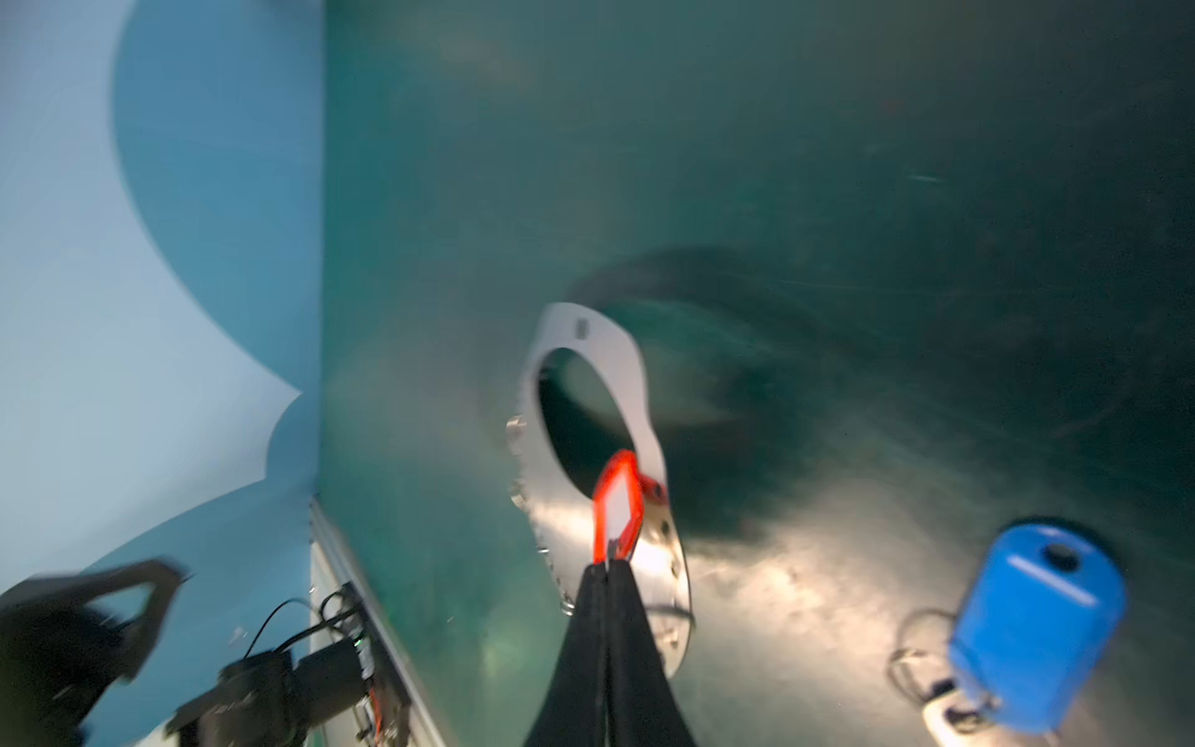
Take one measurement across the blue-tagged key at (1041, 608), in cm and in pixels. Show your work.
Actual size ~ 4.9 cm
Edge pixels: (985, 714), (1080, 537)
Size in pixels = sqrt((1080 - 985)**2 + (714 - 537)**2) = 201 px
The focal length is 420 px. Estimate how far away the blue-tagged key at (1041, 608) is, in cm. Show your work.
Depth = focal length * actual size / size in pixels = 420 * 4.9 / 201 = 10.2 cm
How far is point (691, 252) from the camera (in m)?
0.171
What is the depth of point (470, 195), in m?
0.298
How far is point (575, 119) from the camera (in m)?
0.218
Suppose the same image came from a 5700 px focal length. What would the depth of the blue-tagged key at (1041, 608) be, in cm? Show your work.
Depth = focal length * actual size / size in pixels = 5700 * 4.9 / 201 = 139.0 cm
